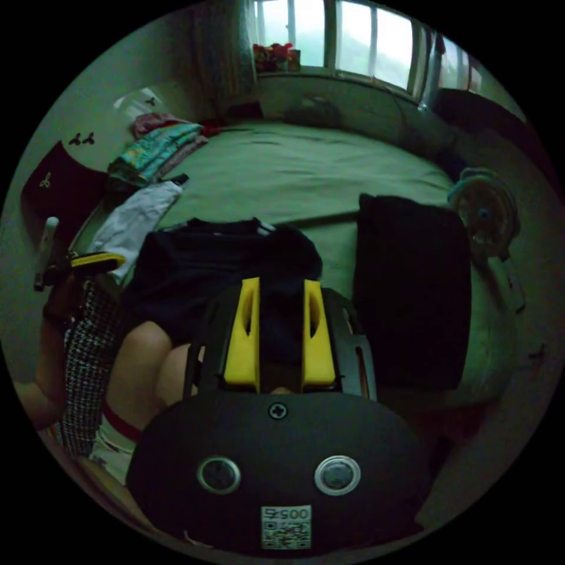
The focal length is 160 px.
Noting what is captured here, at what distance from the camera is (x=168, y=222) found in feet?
1.433

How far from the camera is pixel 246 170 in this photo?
54.3 centimetres

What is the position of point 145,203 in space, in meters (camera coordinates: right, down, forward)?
(-0.504, -0.302, 0.427)

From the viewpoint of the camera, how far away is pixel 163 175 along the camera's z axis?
623mm

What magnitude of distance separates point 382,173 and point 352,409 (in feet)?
2.839

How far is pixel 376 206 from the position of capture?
28.9cm

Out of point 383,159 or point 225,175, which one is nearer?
point 225,175

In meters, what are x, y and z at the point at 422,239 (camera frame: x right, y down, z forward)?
(0.254, -0.086, 0.230)

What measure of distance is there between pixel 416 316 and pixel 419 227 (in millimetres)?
179

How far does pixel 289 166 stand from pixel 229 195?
27.8 centimetres

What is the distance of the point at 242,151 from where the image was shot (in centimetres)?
65.5

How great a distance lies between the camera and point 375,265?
0.832ft

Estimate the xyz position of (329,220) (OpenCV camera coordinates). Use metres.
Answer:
(0.122, -0.175, 0.407)

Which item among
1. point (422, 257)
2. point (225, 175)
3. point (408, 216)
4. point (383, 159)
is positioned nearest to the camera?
point (422, 257)

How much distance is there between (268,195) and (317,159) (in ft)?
1.172

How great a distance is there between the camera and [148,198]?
17.19 inches

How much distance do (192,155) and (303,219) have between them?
933 millimetres

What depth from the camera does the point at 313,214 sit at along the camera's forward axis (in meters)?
0.413

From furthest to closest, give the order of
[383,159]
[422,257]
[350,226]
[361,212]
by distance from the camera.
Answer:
1. [383,159]
2. [350,226]
3. [361,212]
4. [422,257]

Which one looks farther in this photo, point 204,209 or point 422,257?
point 204,209

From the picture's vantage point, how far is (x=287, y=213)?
1.420 feet

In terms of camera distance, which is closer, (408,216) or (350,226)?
(408,216)

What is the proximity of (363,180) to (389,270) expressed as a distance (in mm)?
484
